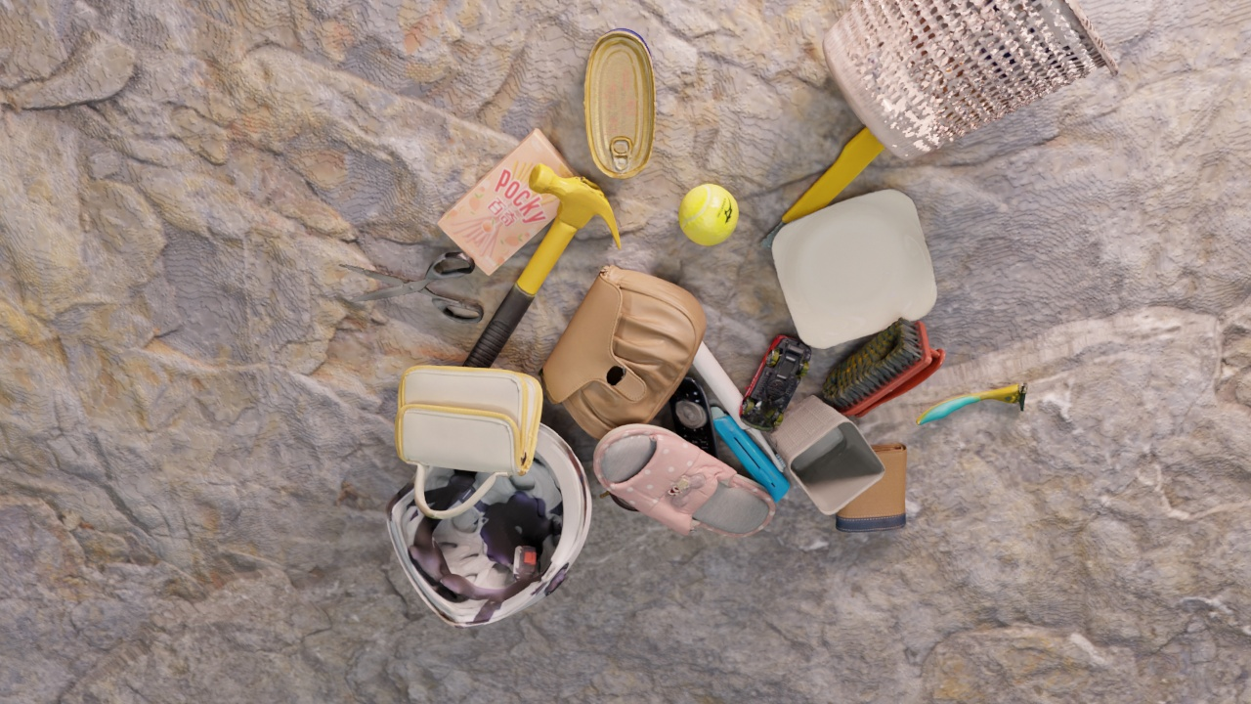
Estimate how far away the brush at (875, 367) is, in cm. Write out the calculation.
Edges: (823, 401), (927, 332)
Physical span across the view: about 14.4 cm
Span in pixels = sqrt((927 - 823)^2 + (401 - 332)^2) = 125 px
Focal length: about 900 px
Depth = focal length * physical span / span in pixels = 900 * 14.4 / 125 = 103.7 cm
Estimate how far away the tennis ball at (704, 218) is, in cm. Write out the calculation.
Edges: (708, 183), (708, 246)
Physical span across the view: about 6.9 cm
Span in pixels = 246 - 183 = 63 px
Depth = focal length * physical span / span in pixels = 900 * 6.9 / 63 = 98.6 cm
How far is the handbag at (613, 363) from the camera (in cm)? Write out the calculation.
Edges: (674, 283), (584, 431)
Physical span across the view: about 19.9 cm
Span in pixels = sqrt((674 - 584)^2 + (431 - 283)^2) = 173 px
Depth = focal length * physical span / span in pixels = 900 * 19.9 / 173 = 103.5 cm
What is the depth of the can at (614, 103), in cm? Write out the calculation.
Edges: (619, 29), (619, 178)
Physical span across the view: about 15.7 cm
Span in pixels = 178 - 29 = 149 px
Depth = focal length * physical span / span in pixels = 900 * 15.7 / 149 = 94.8 cm
